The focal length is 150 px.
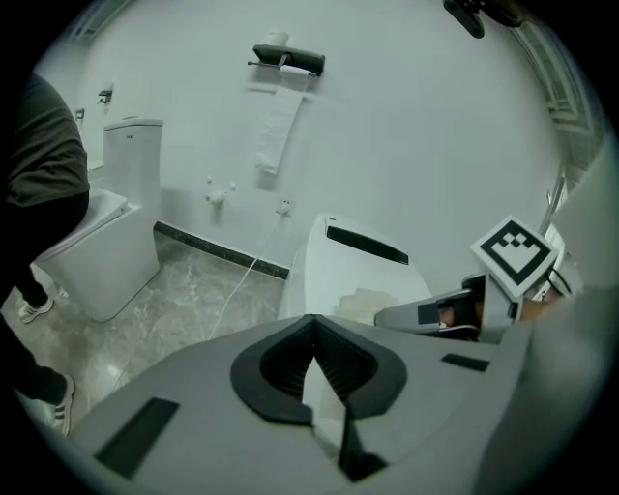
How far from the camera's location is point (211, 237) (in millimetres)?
781

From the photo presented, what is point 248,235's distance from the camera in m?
0.757

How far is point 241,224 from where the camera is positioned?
2.386ft

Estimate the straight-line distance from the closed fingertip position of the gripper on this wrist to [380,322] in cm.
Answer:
8.7

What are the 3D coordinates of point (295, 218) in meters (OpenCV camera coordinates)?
(-0.074, -0.135, 0.695)

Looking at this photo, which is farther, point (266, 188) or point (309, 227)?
point (309, 227)

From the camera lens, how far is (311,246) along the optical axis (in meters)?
0.331

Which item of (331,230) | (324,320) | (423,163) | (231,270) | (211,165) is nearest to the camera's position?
(324,320)

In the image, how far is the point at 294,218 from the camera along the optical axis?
695 millimetres

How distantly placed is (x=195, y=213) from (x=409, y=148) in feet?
3.740

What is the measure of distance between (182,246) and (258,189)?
68.5cm

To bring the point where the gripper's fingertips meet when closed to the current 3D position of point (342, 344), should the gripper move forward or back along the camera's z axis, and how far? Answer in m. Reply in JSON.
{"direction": "back", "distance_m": 0.036}

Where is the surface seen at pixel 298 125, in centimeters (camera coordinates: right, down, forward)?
(-5.1, -49.6, 49.2)

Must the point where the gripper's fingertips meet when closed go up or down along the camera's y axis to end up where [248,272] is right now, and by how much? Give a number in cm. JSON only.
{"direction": "down", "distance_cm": 9.6}

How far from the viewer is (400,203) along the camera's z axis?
0.618 m

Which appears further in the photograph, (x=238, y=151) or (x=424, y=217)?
(x=424, y=217)

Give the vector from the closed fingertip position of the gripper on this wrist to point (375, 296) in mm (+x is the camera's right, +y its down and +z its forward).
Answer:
(74, 9, 60)

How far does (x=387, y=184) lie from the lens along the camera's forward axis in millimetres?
583

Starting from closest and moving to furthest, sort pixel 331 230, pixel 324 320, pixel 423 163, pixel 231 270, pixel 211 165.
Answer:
pixel 324 320 < pixel 331 230 < pixel 423 163 < pixel 211 165 < pixel 231 270

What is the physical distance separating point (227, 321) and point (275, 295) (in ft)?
0.910

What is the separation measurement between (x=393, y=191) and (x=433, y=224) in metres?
0.322

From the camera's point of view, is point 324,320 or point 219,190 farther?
point 219,190

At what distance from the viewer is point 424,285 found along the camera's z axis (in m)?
0.374

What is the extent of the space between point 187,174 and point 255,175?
1.378 ft

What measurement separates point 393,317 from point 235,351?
0.149 metres

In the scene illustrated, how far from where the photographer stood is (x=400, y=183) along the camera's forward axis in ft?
1.878

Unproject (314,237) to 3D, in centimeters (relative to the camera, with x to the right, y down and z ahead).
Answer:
(1.0, -2.4, 36.0)
